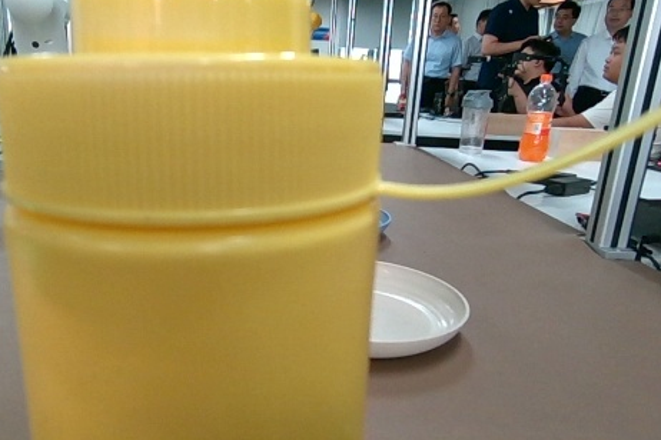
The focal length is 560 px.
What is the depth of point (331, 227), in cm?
7.5
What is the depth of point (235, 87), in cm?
6.5
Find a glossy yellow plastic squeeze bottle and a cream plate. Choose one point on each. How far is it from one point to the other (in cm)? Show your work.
Glossy yellow plastic squeeze bottle: pixel (192, 157), depth ≈ 6.6 cm
Cream plate: pixel (418, 310), depth ≈ 52.2 cm
Difference in the image plane ≈ 17.9 cm
Depth difference = 52.2 - 6.6 = 45.6 cm
Distance = sqrt(difference in the image plane^2 + depth difference^2) = sqrt(17.9^2 + 45.6^2) = 49.0 cm
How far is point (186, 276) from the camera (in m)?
0.069
